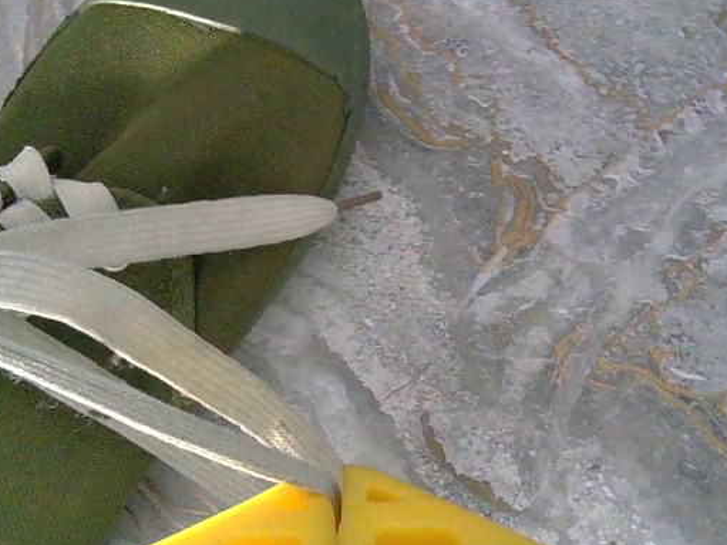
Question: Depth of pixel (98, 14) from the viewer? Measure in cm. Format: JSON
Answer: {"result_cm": 15.0}

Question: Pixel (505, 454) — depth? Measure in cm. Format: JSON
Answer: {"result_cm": 16.7}

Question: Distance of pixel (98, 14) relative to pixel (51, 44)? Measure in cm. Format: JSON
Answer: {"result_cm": 1.6}

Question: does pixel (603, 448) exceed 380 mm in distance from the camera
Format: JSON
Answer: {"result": false}

